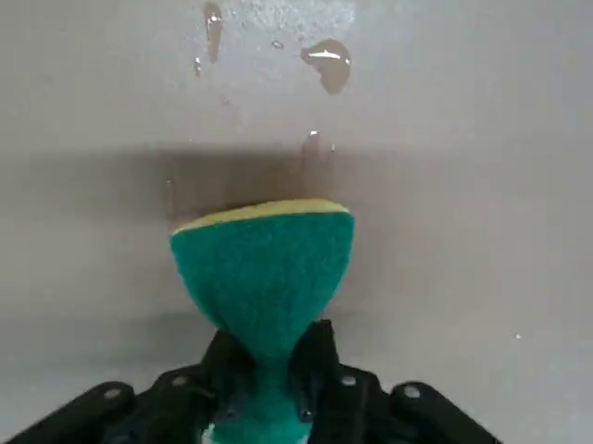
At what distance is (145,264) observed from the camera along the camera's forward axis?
16.5cm

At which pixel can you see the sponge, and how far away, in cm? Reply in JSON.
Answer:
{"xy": [263, 277], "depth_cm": 12.1}

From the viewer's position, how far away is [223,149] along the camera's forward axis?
5.91 inches

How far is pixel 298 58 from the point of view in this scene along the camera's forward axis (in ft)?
0.460

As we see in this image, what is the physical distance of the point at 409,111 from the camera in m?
0.150

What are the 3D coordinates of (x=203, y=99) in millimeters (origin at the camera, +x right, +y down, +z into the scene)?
(-38, -51, 143)

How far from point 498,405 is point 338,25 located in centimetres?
22.3

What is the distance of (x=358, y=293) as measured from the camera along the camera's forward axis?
0.178m

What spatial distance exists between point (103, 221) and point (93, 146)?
0.033 m

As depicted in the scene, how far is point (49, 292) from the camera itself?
167 millimetres

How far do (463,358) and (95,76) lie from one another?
8.75 inches

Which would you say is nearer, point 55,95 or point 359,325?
point 55,95

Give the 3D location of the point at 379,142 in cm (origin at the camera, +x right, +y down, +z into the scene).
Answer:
(3.4, -3.6, 15.3)

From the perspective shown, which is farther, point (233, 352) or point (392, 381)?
point (392, 381)

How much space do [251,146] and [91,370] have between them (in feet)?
0.467

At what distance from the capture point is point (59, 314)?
17.1cm

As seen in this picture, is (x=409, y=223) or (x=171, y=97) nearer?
(x=171, y=97)

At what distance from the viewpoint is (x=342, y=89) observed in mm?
145
